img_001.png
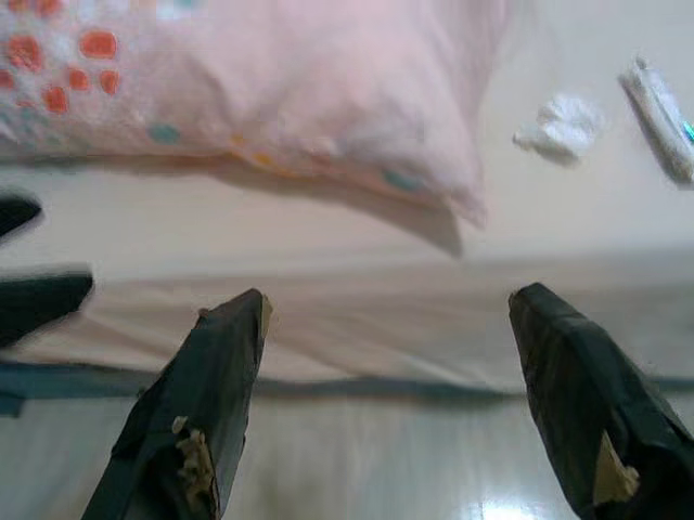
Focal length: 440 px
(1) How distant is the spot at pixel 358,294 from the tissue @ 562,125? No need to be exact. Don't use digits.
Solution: Twenty-seven centimetres.
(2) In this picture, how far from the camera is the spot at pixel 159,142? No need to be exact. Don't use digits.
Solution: Forty-five centimetres.
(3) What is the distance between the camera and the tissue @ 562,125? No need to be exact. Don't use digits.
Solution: Forty-five centimetres.
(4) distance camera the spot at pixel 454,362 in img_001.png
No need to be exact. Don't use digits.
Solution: Fifty-two centimetres.
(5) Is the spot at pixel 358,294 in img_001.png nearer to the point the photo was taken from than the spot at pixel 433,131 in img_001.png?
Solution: No.
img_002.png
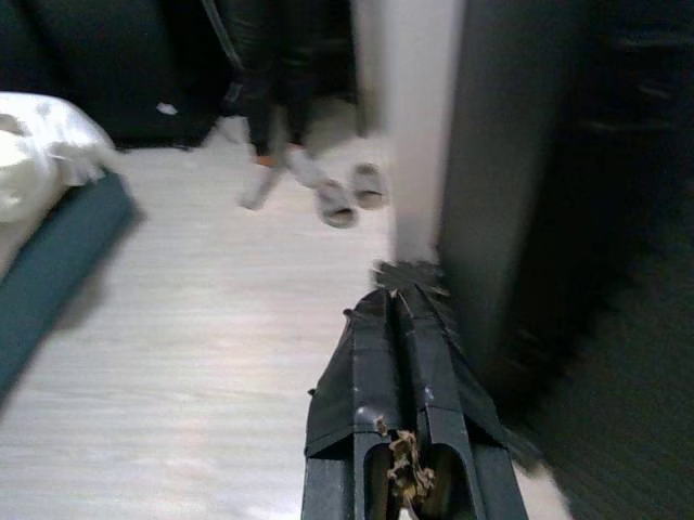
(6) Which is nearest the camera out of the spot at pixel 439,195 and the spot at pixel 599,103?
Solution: The spot at pixel 599,103.
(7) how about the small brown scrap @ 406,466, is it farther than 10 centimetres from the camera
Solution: No.
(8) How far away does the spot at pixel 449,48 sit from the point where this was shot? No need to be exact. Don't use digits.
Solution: Eighty-five centimetres.
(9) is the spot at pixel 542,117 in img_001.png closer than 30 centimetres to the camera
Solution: No.
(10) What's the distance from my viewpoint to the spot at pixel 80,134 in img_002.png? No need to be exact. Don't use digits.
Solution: One hundred seventeen centimetres.
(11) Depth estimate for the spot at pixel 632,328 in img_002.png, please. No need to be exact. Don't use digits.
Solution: Fifty-four centimetres.
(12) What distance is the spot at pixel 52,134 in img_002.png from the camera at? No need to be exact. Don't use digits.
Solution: One hundred seven centimetres.
